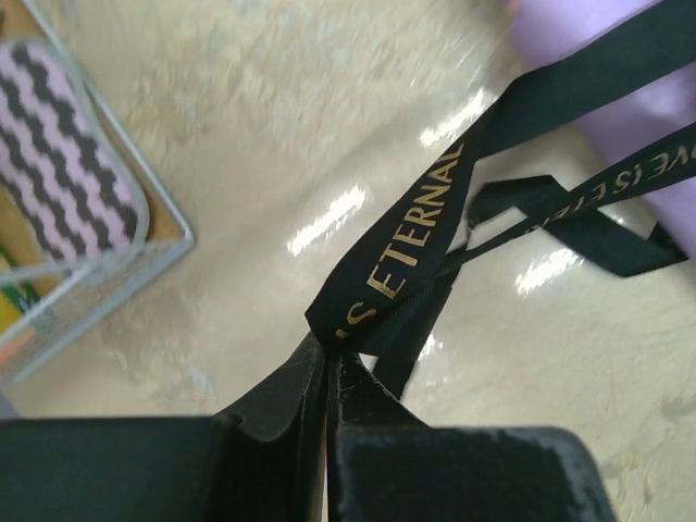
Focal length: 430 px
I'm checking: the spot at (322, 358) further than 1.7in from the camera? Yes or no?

Yes.

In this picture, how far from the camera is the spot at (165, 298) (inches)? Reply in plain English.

The estimated depth of the spot at (165, 298) from the camera is 11.6in.

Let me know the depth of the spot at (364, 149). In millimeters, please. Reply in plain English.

The camera sees the spot at (364, 149) at a depth of 254mm.

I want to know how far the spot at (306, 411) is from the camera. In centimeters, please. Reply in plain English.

The spot at (306, 411) has a depth from the camera of 7.7cm.

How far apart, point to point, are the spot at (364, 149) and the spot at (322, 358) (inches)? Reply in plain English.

The spot at (322, 358) lies at a distance from the spot at (364, 149) of about 6.8in.

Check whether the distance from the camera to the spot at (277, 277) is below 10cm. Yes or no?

No.

